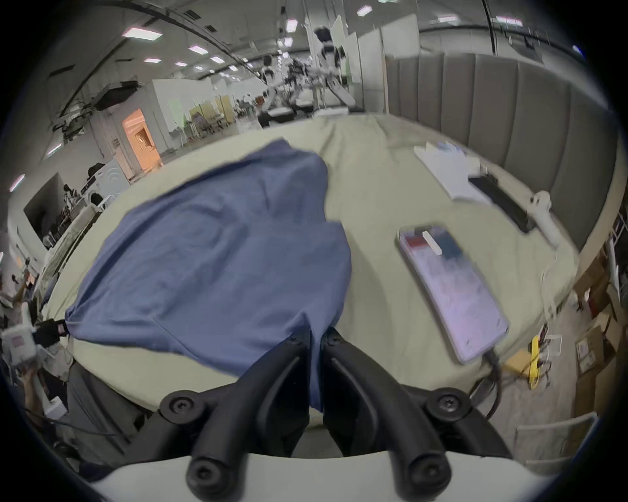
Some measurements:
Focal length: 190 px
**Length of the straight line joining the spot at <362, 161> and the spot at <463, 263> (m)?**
0.280 m or so.

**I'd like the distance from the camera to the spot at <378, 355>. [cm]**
Its depth is about 12.7 cm.

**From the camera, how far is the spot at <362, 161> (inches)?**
About 13.7 in from the camera.

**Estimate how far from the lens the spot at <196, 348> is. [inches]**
That's 4.9 in.

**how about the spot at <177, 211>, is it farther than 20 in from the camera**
no

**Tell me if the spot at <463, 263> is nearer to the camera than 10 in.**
yes

